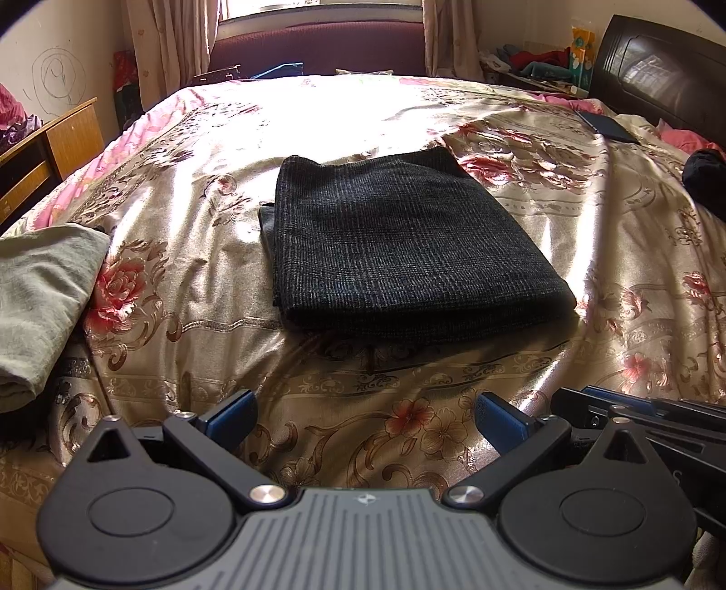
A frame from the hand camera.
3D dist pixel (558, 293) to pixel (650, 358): 9.9 centimetres
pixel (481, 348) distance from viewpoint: 22.6 centimetres
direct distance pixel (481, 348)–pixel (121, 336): 28.1 centimetres
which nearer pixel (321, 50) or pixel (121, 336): Pixel (121, 336)
